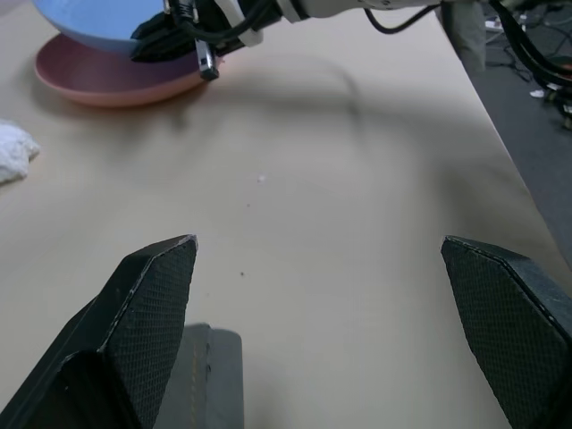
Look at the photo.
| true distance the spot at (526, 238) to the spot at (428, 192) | 63 mm |
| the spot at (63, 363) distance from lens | 54 mm |
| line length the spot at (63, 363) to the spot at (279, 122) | 259 mm |
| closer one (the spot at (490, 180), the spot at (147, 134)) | the spot at (490, 180) |
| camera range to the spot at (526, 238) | 212 mm |
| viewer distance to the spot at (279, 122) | 291 mm |
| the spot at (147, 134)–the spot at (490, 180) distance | 261 mm |
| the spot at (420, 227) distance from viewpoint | 217 mm |
